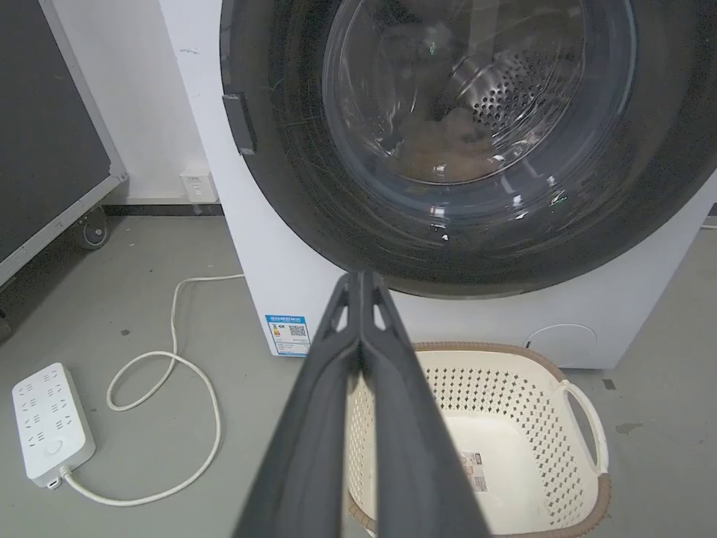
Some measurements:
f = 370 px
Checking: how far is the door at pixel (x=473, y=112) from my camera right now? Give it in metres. 0.411 metres
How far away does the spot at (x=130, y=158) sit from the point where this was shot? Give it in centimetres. 111.2 centimetres
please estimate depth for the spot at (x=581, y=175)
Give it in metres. 0.389 metres
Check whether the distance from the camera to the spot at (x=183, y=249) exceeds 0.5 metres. Yes
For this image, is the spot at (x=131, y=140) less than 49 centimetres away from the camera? No
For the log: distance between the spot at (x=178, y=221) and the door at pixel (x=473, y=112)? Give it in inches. 42.1 inches
